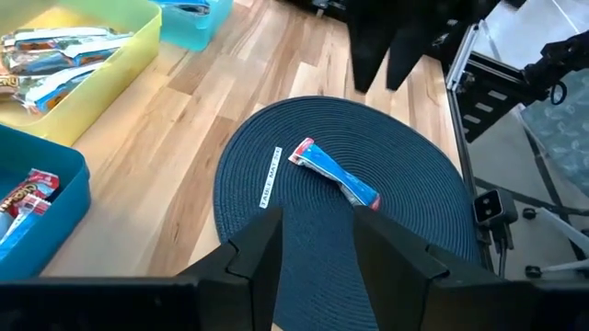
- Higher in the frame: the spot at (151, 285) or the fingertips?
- the fingertips
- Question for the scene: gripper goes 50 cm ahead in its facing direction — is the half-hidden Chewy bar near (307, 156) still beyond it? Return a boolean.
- false
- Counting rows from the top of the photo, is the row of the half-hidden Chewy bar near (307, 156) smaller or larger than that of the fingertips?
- smaller
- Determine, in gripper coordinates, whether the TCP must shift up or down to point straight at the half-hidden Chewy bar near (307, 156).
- down
